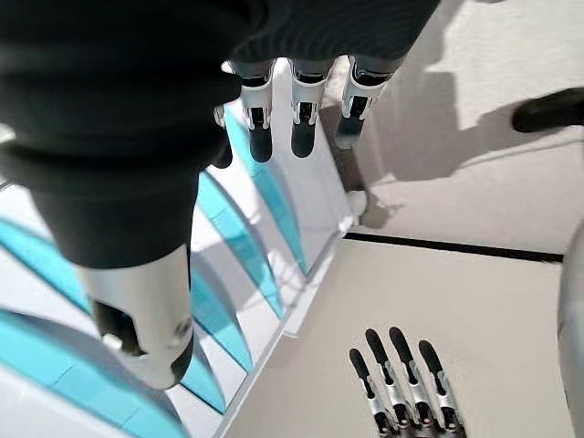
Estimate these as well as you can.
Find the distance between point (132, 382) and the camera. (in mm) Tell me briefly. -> Point (132, 382) is at a depth of 398 millimeters.
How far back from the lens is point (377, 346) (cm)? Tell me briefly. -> In this image, the depth of point (377, 346) is roughly 28.1 centimeters.
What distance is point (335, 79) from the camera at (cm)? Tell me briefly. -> In camera coordinates, point (335, 79) has a depth of 74.3 centimeters.
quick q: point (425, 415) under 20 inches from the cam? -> yes
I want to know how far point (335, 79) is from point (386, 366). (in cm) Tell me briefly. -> The direct distance between point (335, 79) and point (386, 366) works out to 69.7 centimeters.
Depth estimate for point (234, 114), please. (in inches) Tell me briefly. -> In this image, the depth of point (234, 114) is roughly 19.4 inches.
